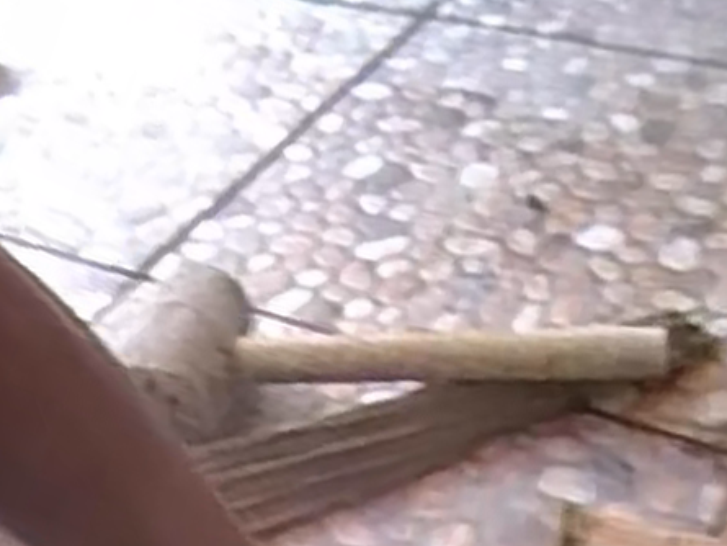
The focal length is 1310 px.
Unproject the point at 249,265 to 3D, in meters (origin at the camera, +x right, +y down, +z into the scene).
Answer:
(-0.074, -0.005, 0.852)

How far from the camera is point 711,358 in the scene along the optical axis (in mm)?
723

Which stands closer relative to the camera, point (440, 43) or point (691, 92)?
point (691, 92)

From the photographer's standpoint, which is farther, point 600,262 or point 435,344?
point 600,262

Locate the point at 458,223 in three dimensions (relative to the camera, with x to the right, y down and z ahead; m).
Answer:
(0.062, -0.032, 0.864)

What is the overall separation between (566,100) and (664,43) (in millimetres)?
120

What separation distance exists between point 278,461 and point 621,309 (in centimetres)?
24.4

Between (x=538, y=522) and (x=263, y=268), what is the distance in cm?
27.7

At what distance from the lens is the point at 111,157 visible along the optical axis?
1.00 m

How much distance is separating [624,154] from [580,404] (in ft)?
0.90

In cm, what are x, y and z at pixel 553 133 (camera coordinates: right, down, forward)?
(13.6, -10.0, 94.9)

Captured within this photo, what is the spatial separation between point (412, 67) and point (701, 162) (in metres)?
0.25

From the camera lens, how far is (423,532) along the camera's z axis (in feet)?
2.14

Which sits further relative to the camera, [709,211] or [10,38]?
[10,38]

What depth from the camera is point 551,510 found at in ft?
2.16

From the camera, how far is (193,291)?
2.403 ft

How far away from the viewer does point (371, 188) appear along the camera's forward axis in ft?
2.96

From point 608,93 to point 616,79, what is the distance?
0.087ft

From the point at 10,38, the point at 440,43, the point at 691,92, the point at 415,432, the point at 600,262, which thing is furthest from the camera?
the point at 10,38

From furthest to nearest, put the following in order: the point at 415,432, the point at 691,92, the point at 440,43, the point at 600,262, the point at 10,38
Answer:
the point at 10,38
the point at 440,43
the point at 691,92
the point at 600,262
the point at 415,432

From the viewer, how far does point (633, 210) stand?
858 mm

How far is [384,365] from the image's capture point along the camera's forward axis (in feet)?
2.27

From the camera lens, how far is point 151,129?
3.267ft
